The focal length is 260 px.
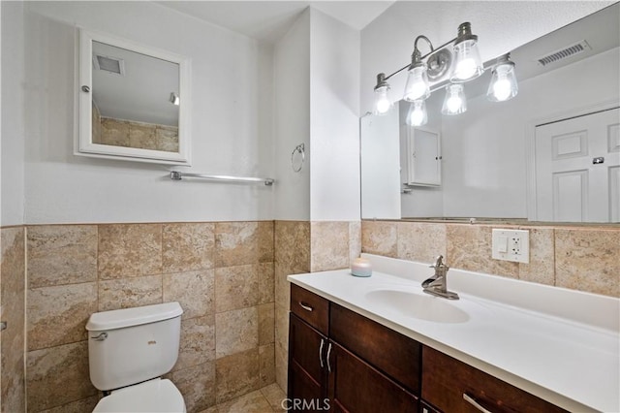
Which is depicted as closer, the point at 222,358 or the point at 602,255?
the point at 602,255

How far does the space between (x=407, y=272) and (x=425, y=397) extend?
0.71 m

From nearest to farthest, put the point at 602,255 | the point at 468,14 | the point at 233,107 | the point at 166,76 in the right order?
the point at 602,255 < the point at 468,14 < the point at 166,76 < the point at 233,107

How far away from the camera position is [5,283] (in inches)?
40.9

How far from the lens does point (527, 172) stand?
1.03 meters

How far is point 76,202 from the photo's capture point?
52.7 inches

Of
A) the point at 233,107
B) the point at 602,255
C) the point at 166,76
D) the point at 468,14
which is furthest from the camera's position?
the point at 233,107

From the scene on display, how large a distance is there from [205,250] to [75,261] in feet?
2.03

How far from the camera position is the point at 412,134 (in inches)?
59.0

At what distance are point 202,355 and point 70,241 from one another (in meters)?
0.97

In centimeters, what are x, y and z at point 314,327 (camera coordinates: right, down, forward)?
(2, 57, 124)

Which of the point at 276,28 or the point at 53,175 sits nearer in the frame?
the point at 53,175

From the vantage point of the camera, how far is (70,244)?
1.32 metres

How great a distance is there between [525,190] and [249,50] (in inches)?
72.1

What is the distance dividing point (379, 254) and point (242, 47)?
5.46 ft

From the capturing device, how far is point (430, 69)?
4.41 ft

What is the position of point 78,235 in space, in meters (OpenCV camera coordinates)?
(-1.17, 0.14, 1.34)

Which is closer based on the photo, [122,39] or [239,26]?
[122,39]

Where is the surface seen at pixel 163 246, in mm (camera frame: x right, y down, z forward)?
(-852, 233, 1533)

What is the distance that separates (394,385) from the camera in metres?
0.82

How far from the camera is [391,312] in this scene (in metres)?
0.91

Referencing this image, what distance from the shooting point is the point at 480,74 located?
1.13 meters

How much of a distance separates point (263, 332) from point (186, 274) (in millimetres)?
672
